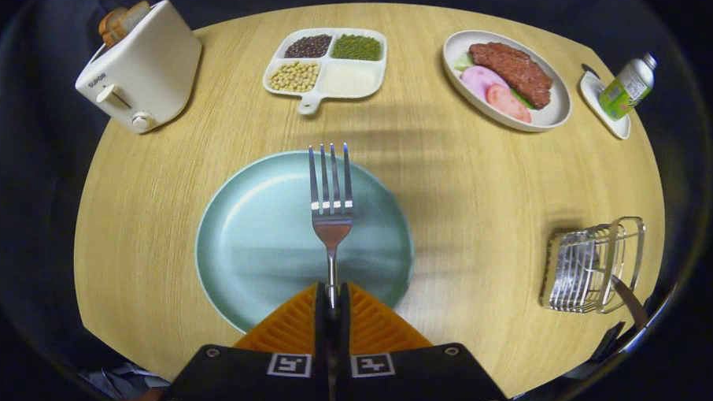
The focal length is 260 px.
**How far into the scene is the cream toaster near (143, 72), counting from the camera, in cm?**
19.4

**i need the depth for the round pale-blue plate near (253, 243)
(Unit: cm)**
24.8

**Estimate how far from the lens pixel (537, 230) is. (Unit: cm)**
23.7

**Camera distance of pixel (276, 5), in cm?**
42.6

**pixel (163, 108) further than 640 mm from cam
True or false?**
False

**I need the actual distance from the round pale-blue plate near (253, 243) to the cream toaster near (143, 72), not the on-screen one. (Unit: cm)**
27.9

